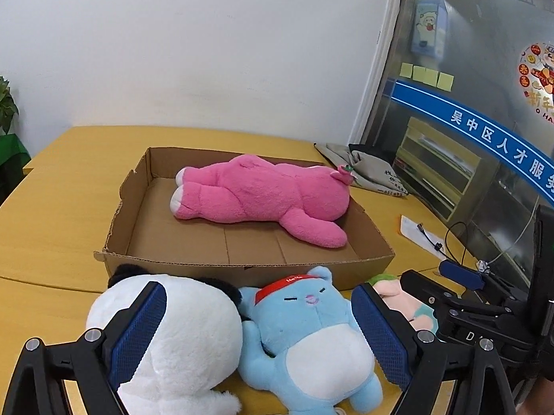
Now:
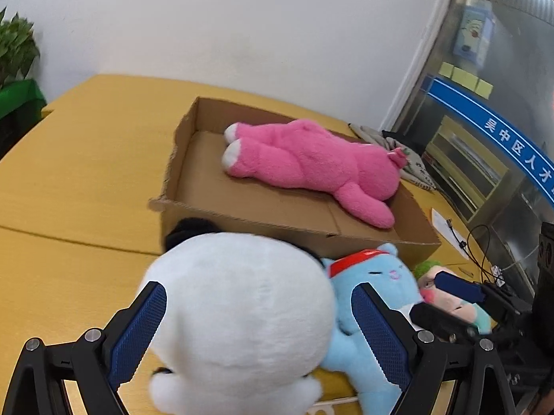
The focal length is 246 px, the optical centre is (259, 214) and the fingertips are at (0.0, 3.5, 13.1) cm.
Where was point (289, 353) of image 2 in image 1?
[177, 367]
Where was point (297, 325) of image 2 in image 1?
[181, 346]
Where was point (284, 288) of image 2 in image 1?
[171, 317]
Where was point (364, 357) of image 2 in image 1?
[282, 375]
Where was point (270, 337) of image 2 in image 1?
[160, 354]
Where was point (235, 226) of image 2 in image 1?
[157, 268]
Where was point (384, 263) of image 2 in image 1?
[306, 288]
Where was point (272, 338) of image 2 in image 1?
[162, 355]
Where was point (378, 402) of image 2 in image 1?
out of view
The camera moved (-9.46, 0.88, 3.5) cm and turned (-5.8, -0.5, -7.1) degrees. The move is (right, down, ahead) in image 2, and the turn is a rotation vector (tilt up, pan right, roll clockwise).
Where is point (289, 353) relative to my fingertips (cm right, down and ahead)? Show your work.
Match in image 1: (177, 367)
Lens distortion: too large to triangulate
Depth ≈ 13.4 cm
Right of the camera ≈ 1.8 cm
Down from the camera ≈ 8.6 cm
From the fingertips = (right, down, depth) - fingertips = (1.8, 8.6, 13.4) - (0.0, 3.5, 13.1) = (1.8, 5.1, 0.3) cm
Between the fingers? no
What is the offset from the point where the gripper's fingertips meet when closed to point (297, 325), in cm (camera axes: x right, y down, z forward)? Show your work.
Match in image 1: (181, 346)
Lens distortion: too large to triangulate
Depth ≈ 14.3 cm
Right of the camera ≈ 2.4 cm
Down from the camera ≈ 7.0 cm
From the fingertips = (right, down, depth) - fingertips = (2.4, 7.0, 14.3) - (0.0, 3.5, 13.1) = (2.4, 3.5, 1.2) cm
Between the fingers? no
